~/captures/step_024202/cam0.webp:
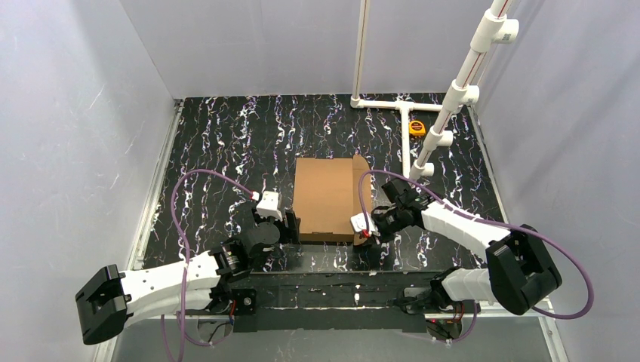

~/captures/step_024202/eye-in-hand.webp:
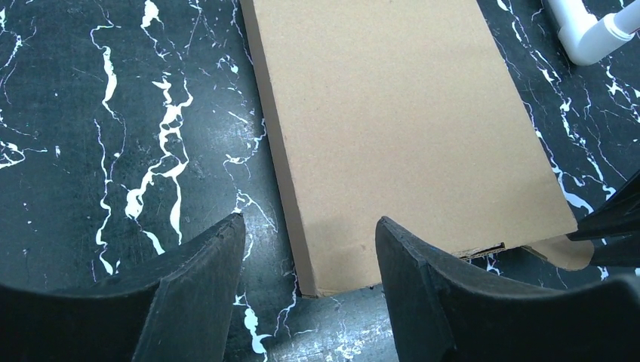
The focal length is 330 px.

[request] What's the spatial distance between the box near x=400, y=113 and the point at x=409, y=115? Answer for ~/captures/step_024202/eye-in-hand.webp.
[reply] roughly 0.007 m
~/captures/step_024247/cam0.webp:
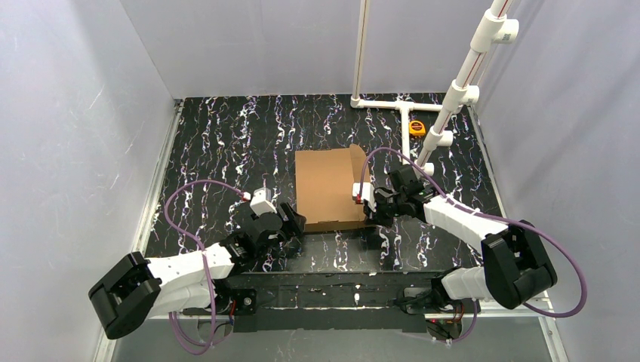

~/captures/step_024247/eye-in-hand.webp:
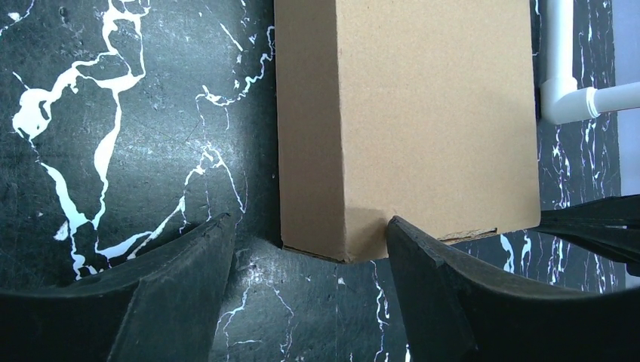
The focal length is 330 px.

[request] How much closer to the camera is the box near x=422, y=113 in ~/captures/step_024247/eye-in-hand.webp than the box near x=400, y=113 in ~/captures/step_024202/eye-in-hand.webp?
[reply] 0.047 m
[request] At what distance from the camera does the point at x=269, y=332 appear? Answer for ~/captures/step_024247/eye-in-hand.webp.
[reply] roughly 0.183 m
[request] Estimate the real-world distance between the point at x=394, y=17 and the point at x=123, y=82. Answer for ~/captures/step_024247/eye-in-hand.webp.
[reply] roughly 0.130 m
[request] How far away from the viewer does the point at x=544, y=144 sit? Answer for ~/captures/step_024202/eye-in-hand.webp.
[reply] roughly 0.315 m
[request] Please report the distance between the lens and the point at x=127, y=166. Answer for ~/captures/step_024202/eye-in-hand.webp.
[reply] roughly 0.226 m
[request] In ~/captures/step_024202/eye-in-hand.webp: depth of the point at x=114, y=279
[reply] roughly 0.077 m
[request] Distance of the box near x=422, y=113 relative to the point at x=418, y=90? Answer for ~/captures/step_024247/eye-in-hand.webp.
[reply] roughly 0.012 m
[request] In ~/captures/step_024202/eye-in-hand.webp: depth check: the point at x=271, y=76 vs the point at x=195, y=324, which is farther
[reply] the point at x=271, y=76
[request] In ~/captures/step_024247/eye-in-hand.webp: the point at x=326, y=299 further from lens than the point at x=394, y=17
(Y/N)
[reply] Y
